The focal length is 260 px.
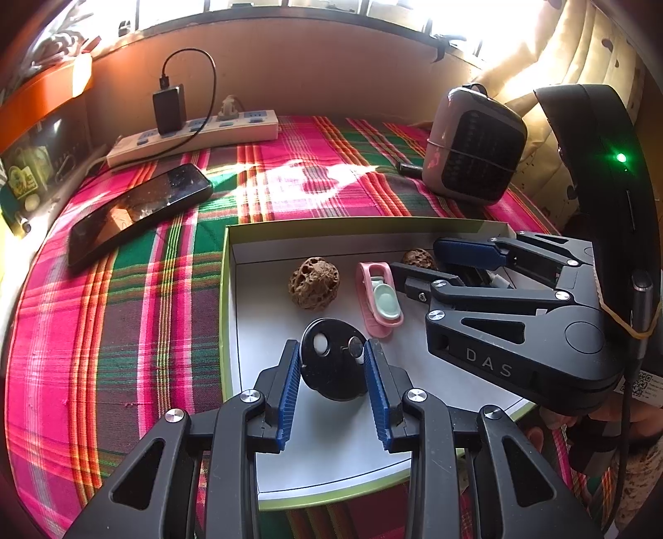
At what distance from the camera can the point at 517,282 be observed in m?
0.191

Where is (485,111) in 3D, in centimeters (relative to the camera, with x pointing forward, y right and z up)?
(17.6, 15.3, 16.9)

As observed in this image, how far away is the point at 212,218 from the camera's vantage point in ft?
0.628

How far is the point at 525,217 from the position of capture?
0.983 ft

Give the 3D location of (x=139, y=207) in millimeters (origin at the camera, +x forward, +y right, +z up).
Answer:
(176, -174, 67)

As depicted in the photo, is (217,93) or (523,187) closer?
(217,93)

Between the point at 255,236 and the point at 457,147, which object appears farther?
the point at 457,147

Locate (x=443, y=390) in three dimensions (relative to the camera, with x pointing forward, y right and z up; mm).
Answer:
(133, 67, -65)

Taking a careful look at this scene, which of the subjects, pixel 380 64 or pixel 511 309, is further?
pixel 380 64

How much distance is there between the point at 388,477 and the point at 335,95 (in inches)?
20.78

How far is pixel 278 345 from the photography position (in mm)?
137

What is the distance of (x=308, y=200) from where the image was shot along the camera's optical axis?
0.221 m

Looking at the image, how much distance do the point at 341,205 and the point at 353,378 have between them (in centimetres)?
15.9

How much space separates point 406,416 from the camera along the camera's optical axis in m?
0.071

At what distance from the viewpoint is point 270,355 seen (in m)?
0.132

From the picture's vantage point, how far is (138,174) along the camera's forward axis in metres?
0.230

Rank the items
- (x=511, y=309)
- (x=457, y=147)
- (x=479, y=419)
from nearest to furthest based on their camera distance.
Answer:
(x=479, y=419) < (x=511, y=309) < (x=457, y=147)

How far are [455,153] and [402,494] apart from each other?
286mm

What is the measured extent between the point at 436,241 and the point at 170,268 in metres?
0.195

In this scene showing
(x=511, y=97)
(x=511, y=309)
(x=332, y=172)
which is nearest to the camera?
(x=511, y=309)

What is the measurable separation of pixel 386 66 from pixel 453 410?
0.532 m

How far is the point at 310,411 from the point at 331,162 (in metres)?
0.259

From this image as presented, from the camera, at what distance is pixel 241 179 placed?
228mm
